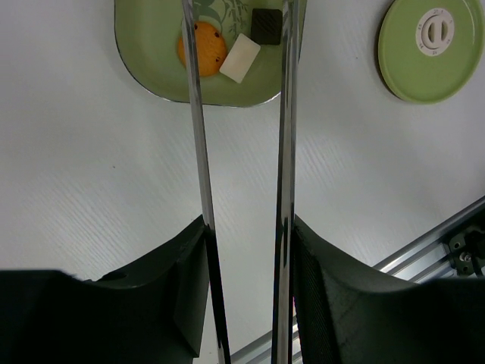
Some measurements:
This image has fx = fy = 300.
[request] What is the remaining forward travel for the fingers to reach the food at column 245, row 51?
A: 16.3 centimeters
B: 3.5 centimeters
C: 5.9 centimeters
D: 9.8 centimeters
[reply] A: 16.3 centimeters
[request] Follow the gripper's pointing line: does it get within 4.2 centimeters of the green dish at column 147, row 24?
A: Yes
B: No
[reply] B: No
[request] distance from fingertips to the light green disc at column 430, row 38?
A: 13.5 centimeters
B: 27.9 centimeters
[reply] B: 27.9 centimeters
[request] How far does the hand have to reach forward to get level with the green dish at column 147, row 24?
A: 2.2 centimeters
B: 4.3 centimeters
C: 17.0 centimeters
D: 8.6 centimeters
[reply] C: 17.0 centimeters
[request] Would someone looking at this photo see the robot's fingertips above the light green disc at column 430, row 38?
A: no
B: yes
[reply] A: no
